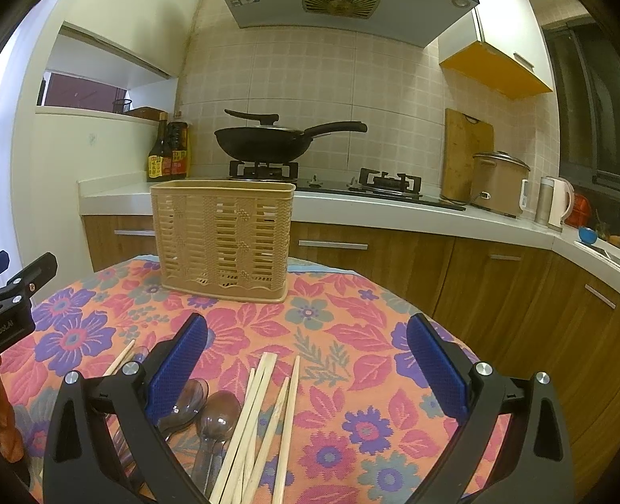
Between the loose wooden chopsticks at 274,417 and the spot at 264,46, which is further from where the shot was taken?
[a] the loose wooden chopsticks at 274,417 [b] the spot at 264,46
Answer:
b
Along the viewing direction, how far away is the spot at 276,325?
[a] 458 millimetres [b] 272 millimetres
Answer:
b
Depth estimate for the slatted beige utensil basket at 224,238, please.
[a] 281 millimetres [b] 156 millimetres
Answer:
a
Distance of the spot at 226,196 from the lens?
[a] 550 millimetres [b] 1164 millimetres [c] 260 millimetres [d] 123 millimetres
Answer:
c
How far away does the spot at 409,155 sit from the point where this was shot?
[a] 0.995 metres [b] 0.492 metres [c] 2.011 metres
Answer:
a
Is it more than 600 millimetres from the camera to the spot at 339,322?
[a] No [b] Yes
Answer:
a
